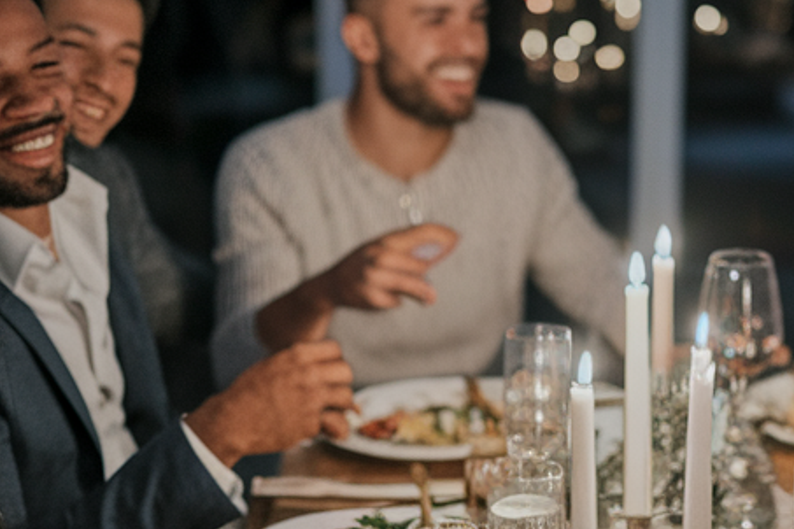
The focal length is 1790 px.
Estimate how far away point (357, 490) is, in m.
2.516
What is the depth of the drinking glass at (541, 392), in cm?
246.5
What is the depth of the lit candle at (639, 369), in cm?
202.3
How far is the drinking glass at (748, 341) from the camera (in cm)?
257.2
